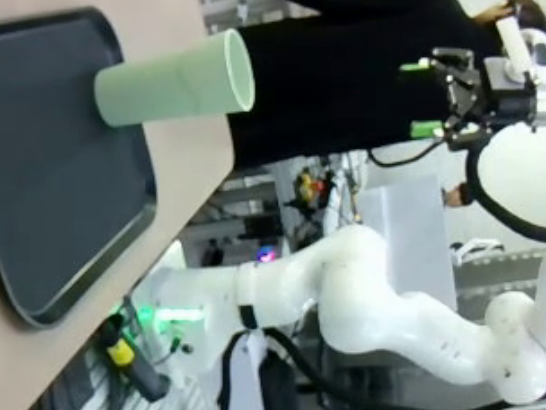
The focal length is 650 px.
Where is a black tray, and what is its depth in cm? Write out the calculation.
Location: (58, 184)
Edges: (14, 22), (87, 287)
Span in pixels = sqrt((87 - 14)^2 + (287 - 22)^2) = 275 px
Actual span ≈ 26.2 cm
Distance = focal length * actual span / span in pixels = 650 * 26.2 / 275 = 61.9 cm
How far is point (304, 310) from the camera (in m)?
1.042
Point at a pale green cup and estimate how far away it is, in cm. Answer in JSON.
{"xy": [207, 78], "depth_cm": 64.2}
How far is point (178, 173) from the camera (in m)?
0.908
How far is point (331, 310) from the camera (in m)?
0.964
